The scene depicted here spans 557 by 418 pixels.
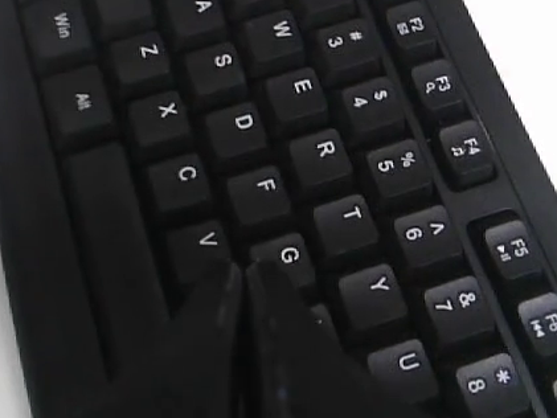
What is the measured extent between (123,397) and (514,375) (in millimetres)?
120

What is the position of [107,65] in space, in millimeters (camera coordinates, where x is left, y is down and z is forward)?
(48, -40, 179)

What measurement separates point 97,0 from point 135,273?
0.08m

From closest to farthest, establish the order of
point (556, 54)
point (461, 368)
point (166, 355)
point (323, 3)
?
point (166, 355) → point (461, 368) → point (323, 3) → point (556, 54)

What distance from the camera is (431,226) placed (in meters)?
0.17

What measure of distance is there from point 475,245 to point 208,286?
0.309 ft

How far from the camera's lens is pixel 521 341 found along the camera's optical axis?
168 millimetres

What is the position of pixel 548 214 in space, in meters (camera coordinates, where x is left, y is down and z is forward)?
(-0.071, 0.001, 0.178)

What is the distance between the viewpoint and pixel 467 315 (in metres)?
0.17

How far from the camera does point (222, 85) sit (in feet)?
0.58

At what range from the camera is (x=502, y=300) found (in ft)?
0.56

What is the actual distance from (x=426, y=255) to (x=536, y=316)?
0.096 ft

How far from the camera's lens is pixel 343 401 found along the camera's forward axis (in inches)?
2.86

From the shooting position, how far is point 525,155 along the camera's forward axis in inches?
7.17

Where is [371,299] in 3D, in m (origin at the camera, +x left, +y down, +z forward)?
(-0.023, 0.022, 0.167)

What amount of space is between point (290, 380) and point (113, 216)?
10.3cm

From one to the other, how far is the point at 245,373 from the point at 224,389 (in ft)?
0.10

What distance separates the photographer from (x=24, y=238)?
17.1 centimetres

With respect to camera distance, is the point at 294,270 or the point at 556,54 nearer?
the point at 294,270

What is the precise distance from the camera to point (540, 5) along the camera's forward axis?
0.22 metres

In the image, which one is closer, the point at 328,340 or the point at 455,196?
the point at 328,340

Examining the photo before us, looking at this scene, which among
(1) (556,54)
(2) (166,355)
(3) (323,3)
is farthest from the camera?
(1) (556,54)
